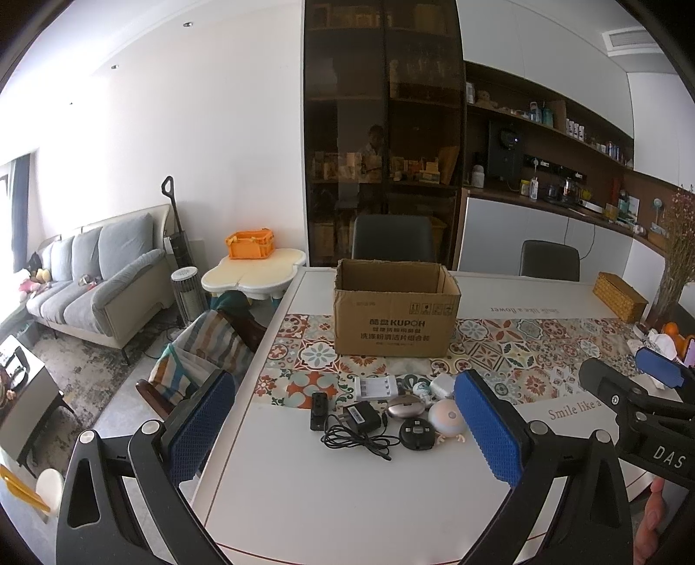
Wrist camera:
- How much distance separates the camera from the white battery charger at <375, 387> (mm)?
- Maybe 459 mm.
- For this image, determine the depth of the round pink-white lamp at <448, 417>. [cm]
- Somewhere near 36.4 cm.
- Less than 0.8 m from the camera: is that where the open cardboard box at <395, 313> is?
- Yes.
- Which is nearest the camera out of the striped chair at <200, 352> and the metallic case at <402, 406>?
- That's the metallic case.
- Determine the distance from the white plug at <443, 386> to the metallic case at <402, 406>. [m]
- Straight line: 0.089 m.
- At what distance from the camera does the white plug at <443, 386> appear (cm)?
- 42.6 cm or so.
